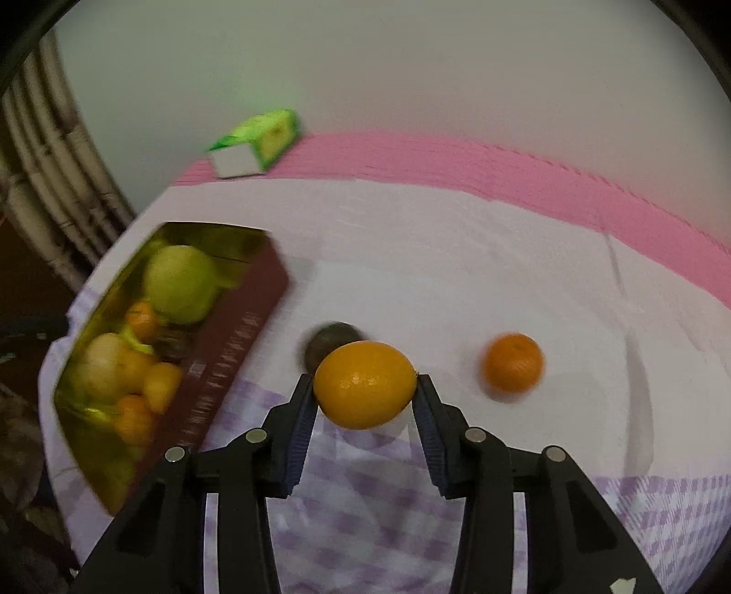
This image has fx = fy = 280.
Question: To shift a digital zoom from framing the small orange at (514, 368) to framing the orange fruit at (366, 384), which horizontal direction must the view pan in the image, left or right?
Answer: left

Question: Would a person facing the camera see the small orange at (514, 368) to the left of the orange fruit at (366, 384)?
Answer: yes

